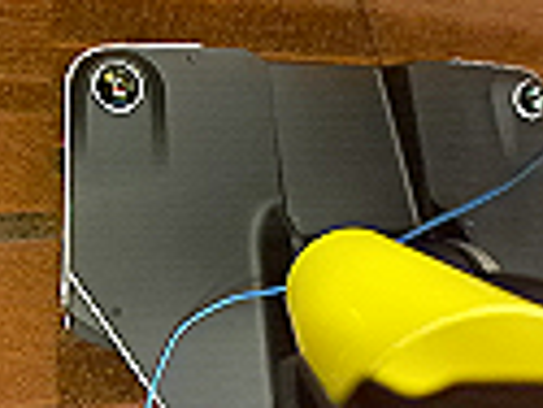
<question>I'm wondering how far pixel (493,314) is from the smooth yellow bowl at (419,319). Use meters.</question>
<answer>0.030 m.</answer>
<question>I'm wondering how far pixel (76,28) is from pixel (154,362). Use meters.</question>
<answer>0.547 m.</answer>
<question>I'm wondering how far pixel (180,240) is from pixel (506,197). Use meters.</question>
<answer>0.427 m.</answer>
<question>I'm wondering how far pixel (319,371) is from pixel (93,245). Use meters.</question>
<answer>0.297 m.</answer>
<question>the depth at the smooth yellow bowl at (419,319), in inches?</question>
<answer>5.4 in.</answer>
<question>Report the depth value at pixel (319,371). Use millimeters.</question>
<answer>150 mm.</answer>
